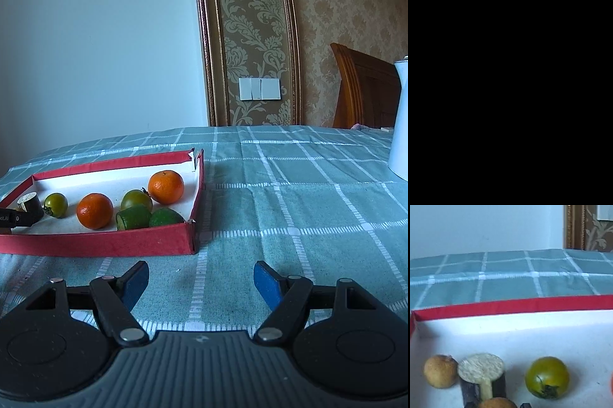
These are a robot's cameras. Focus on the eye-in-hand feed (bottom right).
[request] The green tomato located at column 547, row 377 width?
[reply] Around 1.4 in, I'd say.
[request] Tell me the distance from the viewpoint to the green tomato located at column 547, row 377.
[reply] Approximately 7.3 in.
